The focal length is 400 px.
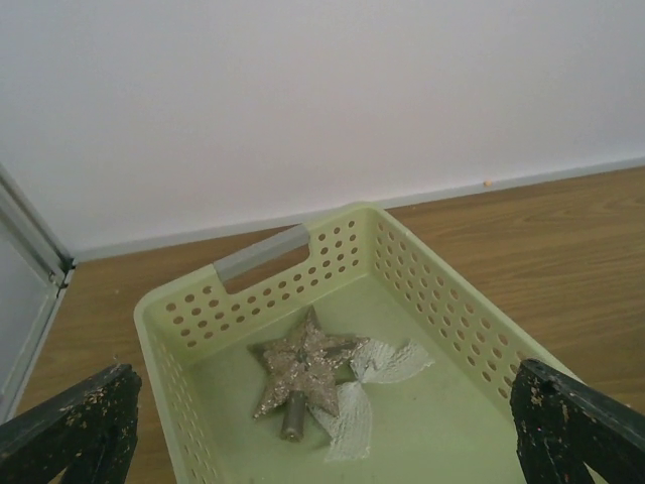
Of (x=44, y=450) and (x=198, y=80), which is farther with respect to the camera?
(x=198, y=80)

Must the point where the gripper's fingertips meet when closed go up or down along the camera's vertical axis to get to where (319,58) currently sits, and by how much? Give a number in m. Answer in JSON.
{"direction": "up", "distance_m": 0.215}

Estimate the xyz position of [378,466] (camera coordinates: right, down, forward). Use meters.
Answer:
(0.039, 0.149, 0.265)

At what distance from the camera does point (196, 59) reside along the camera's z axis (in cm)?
36.3

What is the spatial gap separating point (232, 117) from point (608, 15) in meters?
0.389

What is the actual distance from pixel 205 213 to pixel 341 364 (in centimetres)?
26.8

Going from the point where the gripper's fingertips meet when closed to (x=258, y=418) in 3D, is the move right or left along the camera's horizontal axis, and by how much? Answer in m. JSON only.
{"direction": "left", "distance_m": 0.047}

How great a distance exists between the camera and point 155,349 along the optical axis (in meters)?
0.266

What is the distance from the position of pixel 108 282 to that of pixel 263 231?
0.176 meters

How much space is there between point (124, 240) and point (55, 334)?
0.473ft

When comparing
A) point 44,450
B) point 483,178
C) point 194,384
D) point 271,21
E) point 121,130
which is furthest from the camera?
point 483,178

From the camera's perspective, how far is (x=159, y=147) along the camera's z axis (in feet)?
1.364

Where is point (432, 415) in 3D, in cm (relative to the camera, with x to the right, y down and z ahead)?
(8.2, 12.4, 28.7)

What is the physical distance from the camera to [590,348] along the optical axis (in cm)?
31.5

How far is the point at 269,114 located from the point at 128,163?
16.2 cm

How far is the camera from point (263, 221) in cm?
49.6

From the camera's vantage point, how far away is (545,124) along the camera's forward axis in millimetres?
466

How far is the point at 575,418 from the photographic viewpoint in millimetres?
70

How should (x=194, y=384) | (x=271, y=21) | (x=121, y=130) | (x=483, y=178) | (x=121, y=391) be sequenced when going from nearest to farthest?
1. (x=121, y=391)
2. (x=194, y=384)
3. (x=271, y=21)
4. (x=121, y=130)
5. (x=483, y=178)

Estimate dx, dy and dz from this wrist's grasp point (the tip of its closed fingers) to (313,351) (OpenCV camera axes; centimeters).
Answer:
(-0.6, 4.9, 21.8)

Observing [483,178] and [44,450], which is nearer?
[44,450]

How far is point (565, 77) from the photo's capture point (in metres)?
0.428

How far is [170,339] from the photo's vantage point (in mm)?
309

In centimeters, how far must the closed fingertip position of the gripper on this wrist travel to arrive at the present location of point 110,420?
4.7

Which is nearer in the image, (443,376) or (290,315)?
(443,376)

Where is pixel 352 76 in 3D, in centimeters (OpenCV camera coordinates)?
(3.1, -17.1, 39.6)

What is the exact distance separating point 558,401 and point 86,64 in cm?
42.3
